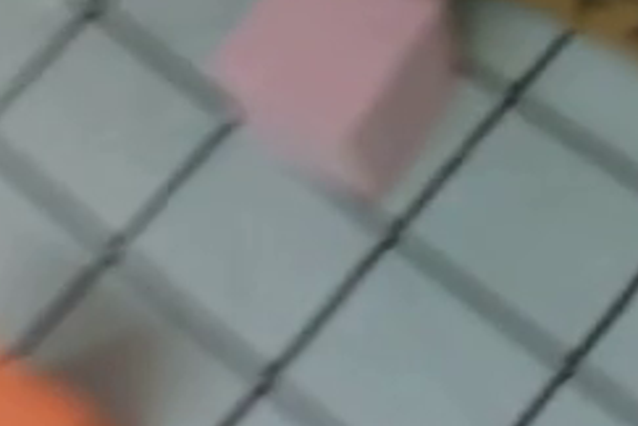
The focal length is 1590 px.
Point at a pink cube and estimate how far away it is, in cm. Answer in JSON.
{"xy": [334, 67], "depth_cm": 32.0}
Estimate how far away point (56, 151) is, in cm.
36.2
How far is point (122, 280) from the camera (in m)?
0.345
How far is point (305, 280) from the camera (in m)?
0.337
